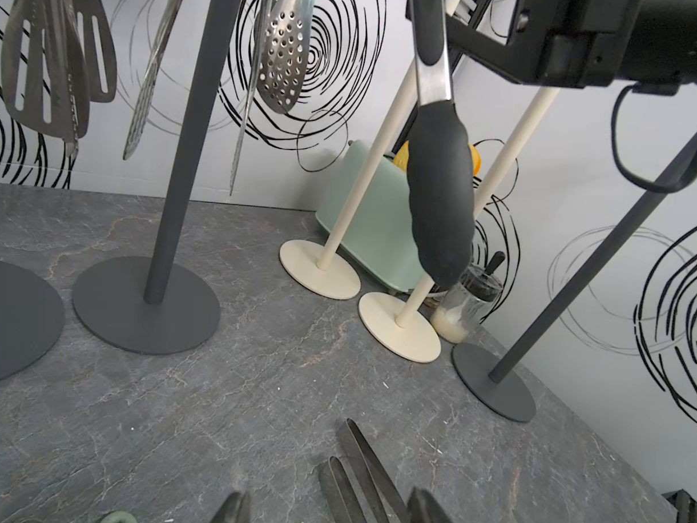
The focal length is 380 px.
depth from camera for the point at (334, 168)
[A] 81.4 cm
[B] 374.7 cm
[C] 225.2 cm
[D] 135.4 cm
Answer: A
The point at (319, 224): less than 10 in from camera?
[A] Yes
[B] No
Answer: B
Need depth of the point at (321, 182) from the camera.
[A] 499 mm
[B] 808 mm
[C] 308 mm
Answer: B
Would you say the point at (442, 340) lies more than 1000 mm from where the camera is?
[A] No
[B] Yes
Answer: A
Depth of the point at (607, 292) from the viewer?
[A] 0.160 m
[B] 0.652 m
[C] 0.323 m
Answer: B
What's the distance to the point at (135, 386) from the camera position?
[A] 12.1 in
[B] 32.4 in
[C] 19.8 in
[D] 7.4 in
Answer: A
